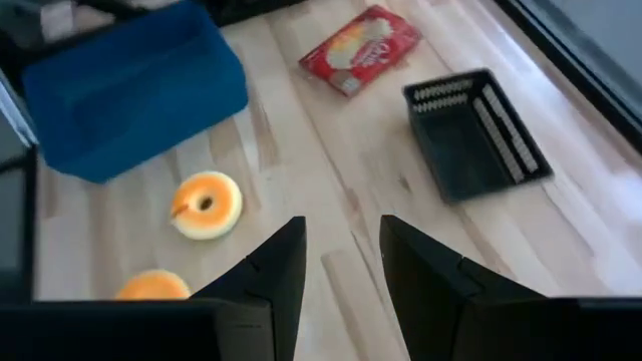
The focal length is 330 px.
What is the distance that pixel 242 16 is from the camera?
0.536 m

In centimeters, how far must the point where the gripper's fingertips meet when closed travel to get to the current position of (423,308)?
3.8

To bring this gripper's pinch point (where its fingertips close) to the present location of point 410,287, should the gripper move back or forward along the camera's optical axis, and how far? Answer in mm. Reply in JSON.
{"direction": "back", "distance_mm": 28}

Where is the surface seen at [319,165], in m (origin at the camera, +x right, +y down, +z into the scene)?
(0.000, -0.017, 0.416)

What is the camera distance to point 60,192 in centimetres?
42.7

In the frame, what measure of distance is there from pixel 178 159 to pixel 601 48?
68.8cm

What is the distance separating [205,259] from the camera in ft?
1.233

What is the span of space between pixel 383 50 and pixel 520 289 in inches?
17.98

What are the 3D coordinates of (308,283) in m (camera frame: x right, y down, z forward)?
(-0.012, 0.113, 0.357)

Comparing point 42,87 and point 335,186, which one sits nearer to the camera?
point 335,186

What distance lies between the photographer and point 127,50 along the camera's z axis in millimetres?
483

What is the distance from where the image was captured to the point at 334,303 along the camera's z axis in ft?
1.137

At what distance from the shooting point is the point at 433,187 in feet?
1.292

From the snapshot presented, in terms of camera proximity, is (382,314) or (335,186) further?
(335,186)

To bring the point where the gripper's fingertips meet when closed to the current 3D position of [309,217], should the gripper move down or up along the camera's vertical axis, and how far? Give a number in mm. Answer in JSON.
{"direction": "down", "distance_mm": 26}

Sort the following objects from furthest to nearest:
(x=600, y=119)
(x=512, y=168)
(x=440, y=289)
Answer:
(x=600, y=119)
(x=512, y=168)
(x=440, y=289)

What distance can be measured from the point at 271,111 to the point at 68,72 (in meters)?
0.297

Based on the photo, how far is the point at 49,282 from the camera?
1.235 ft

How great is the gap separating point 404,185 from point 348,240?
0.097m

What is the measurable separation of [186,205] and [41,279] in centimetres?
19.4

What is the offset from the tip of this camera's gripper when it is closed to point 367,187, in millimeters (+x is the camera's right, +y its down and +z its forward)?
(48, -10, 290)

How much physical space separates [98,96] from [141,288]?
12.61 inches

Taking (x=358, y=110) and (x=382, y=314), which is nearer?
(x=382, y=314)

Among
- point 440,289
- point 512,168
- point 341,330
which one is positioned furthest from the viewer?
point 512,168

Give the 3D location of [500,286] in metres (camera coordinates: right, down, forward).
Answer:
(0.035, 0.021, 0.063)

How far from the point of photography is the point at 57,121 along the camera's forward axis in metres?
0.428

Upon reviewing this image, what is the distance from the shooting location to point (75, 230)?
40.2cm
